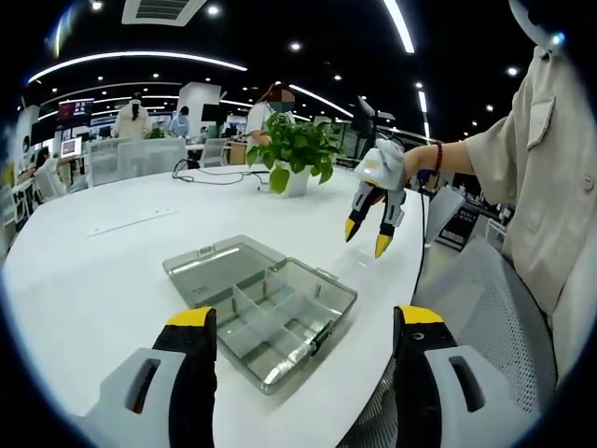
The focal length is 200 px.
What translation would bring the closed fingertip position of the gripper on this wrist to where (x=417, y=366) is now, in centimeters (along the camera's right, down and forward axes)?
(4.0, -0.3, -6.5)

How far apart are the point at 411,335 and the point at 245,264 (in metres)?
0.259

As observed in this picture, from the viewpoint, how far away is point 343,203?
78.9 cm

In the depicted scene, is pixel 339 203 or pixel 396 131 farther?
pixel 396 131

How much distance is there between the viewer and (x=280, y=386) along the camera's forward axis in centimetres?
14.6

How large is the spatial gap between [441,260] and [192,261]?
9.096 ft

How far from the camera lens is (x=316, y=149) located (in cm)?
65.6

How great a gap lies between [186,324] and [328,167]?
27.00 inches

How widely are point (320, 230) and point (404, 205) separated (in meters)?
0.682

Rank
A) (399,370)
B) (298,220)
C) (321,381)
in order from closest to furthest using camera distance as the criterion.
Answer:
(399,370) < (321,381) < (298,220)

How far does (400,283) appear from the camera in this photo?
1.111 feet

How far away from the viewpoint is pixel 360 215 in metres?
0.369

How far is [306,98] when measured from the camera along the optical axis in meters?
5.118

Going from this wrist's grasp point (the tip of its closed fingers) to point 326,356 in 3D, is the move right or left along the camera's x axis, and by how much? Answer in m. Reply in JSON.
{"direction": "right", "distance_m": 0.024}

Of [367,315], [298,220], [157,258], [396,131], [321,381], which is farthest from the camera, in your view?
[396,131]

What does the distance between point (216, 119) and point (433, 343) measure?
4.360 m

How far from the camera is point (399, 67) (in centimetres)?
271.9

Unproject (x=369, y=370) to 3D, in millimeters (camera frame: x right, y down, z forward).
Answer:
(77, 171, 172)

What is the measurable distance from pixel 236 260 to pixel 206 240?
0.127 meters

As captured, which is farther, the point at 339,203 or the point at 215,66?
the point at 215,66

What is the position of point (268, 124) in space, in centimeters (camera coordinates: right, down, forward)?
(-13.9, -38.9, 70.0)

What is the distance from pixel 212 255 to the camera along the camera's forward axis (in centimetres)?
29.6

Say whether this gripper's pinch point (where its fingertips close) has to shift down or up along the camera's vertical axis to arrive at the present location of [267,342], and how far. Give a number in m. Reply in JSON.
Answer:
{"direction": "down", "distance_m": 0.080}

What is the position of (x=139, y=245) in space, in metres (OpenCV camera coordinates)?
(-0.333, 0.046, 0.295)

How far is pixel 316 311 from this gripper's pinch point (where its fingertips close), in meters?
0.154

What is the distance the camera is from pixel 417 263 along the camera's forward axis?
41.7 centimetres

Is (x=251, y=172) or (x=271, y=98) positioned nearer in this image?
(x=251, y=172)
